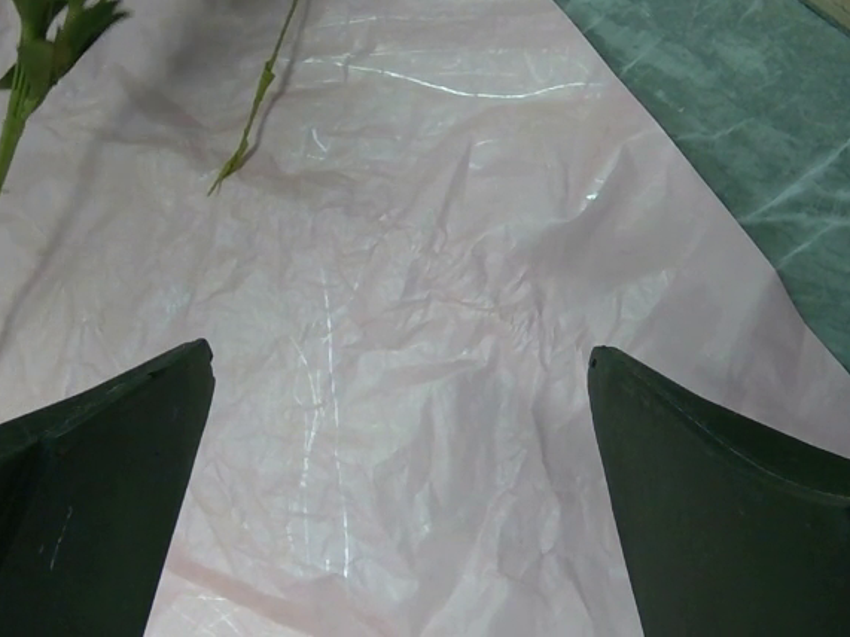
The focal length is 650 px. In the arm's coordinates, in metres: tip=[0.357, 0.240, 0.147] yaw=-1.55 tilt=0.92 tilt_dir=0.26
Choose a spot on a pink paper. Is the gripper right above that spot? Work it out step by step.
Pink paper: at (468, 226)
Spot straight below the gripper: (498, 326)
Offset right in the image ≈ -0.012 m
Offset up in the image ≈ 0.042 m
Image right, in the arm's axes = (cos(yaw), sin(yaw)) = (cos(-1.55), sin(-1.55)) = (0.021, -1.000)
Image up, in the arm's axes = (-sin(yaw), cos(yaw)) = (1.000, 0.021)
Move = offset right × image right + offset up × image up = -0.012 × (0.021, -1.000) + 0.042 × (1.000, 0.021) = (0.042, 0.013) m
Goal = tip + move = (0.357, 0.240) + (0.042, 0.013) = (0.399, 0.253) m
Distance to move = √(0.042² + 0.013²) = 0.044 m
Lined up (within 0.02 m)? 0.044 ≥ 0.02, so no
